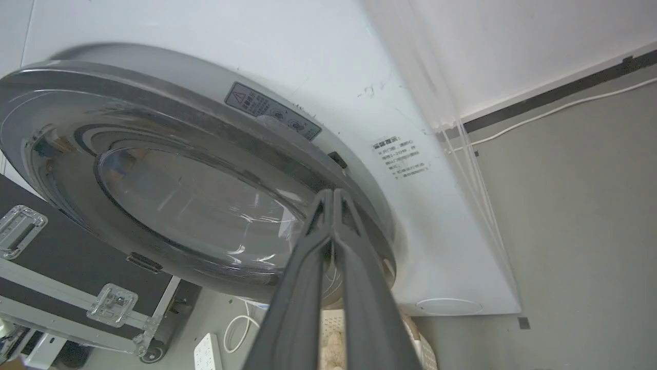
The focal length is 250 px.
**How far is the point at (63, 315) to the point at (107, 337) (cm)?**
Estimated: 17.8 centimetres.

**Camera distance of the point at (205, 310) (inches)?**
The depth is 44.7 inches.

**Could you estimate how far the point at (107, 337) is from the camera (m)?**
Maybe 0.933 metres.

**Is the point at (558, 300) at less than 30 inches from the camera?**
yes

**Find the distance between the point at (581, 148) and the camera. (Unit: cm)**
Maybe 56.9 centimetres.

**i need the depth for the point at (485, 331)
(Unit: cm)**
I'd estimate 47.7 centimetres.

